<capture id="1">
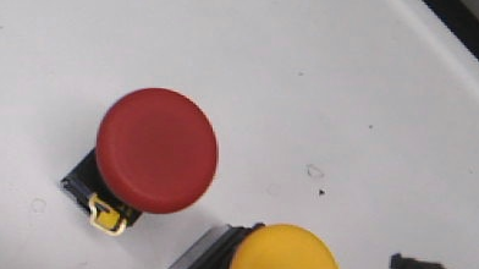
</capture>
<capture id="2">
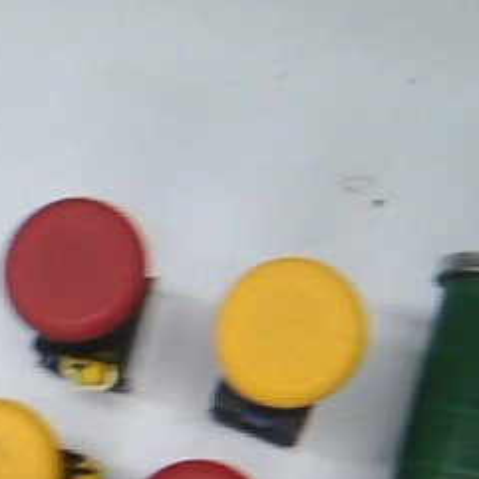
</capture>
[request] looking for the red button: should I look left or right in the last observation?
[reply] Left
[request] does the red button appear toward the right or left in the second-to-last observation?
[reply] Left
